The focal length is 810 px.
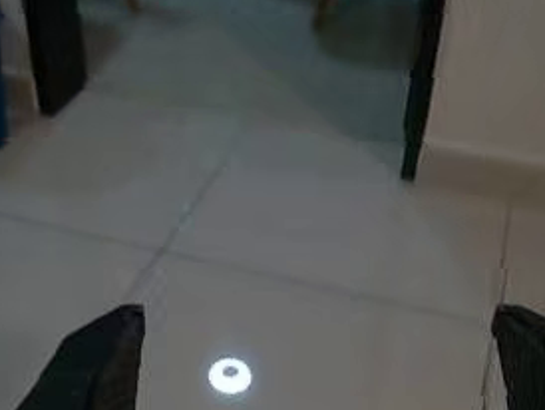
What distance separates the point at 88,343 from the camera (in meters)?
0.093

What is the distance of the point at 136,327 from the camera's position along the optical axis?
10.3cm

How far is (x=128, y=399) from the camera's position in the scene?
0.306ft

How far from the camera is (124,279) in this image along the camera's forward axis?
3.894 ft

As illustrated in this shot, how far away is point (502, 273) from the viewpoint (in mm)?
1233

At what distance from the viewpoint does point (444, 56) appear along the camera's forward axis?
1295 mm
